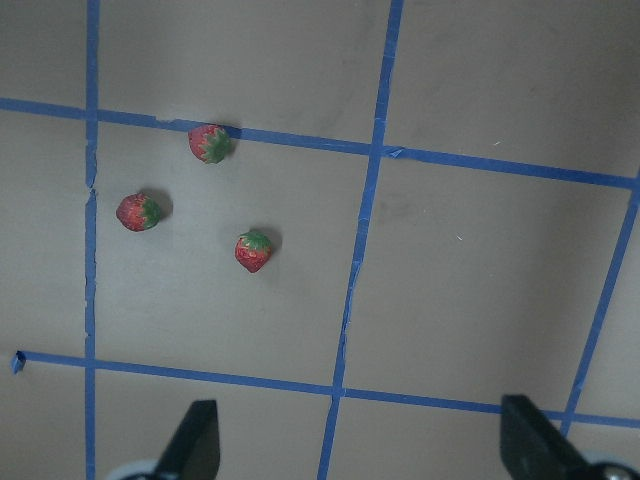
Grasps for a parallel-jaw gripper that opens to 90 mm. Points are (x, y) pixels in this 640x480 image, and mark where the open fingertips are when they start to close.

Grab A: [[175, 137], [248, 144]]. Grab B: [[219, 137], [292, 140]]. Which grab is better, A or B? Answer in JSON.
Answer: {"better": "A", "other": "finger_hits_object"}

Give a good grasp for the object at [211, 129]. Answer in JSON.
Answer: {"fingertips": [[203, 112], [220, 175]]}

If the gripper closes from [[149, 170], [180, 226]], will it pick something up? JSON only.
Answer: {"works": false, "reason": "slips"}

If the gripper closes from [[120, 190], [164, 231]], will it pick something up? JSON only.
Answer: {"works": true}

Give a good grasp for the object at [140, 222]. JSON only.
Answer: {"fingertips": [[126, 182], [159, 236]]}

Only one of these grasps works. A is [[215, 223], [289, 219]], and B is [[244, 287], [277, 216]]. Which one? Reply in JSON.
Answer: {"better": "B", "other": "misses"}

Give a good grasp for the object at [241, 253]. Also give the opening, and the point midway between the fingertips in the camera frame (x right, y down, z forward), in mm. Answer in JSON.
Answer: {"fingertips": [[228, 233], [281, 260]], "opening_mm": 52, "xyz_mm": [-59, 5, 412]}

